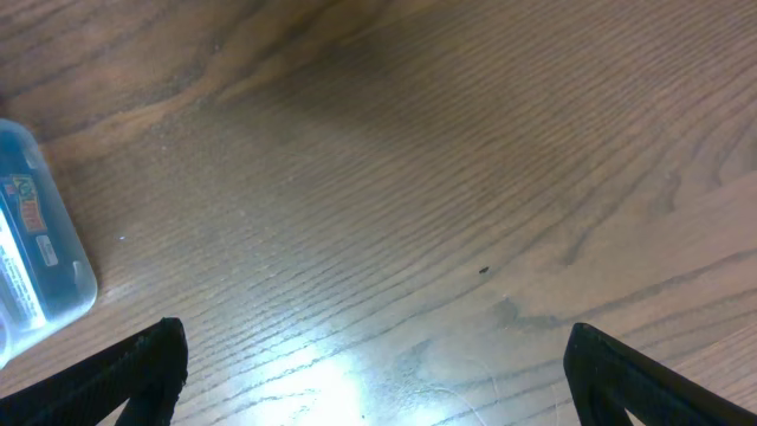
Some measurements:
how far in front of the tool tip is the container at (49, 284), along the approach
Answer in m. 0.081
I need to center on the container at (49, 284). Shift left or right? left
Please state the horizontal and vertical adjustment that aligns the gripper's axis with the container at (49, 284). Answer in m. left by 0.160, then down by 0.039
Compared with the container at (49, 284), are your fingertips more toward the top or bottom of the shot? bottom
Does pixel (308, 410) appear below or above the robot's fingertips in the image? below
